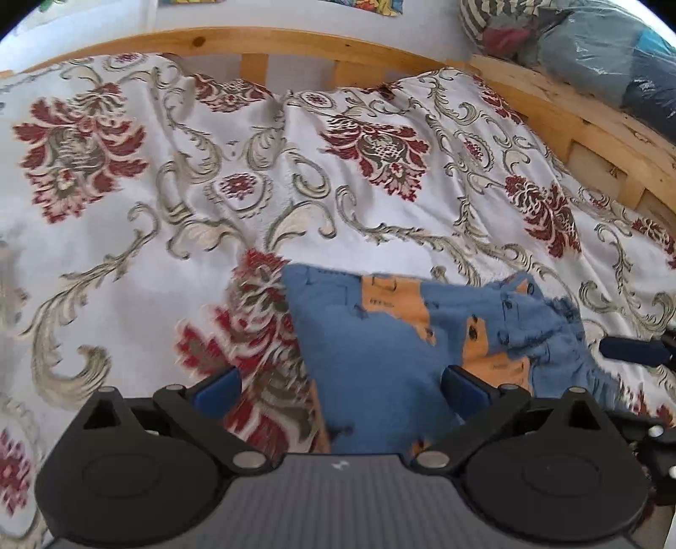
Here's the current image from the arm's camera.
(1) depth of the bedspread located at (178, 203) relative to the pants located at (380, 338), how much more
Solution: 3.3 in
(2) Say how far the spot at pixel (323, 173) is from the bedspread located at (178, 203).
Solution: 5.8 in
(3) How far does the camera sit from the spot at pixel (534, 474)?
Solution: 1.8 in
